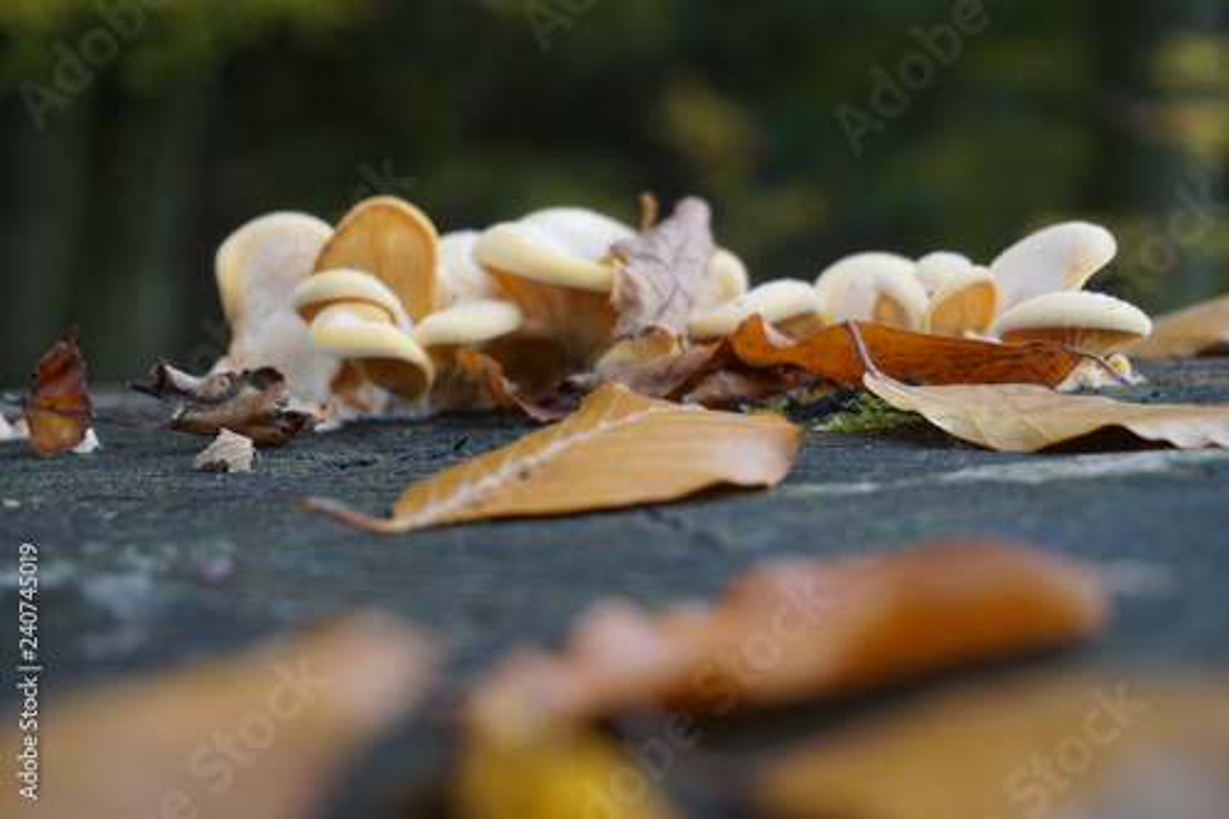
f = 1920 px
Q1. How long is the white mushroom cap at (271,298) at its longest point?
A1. 1.3 in.

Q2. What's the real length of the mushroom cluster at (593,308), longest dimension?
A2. 5.9 in.

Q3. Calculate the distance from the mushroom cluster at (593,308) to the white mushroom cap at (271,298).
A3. 2.4 in.

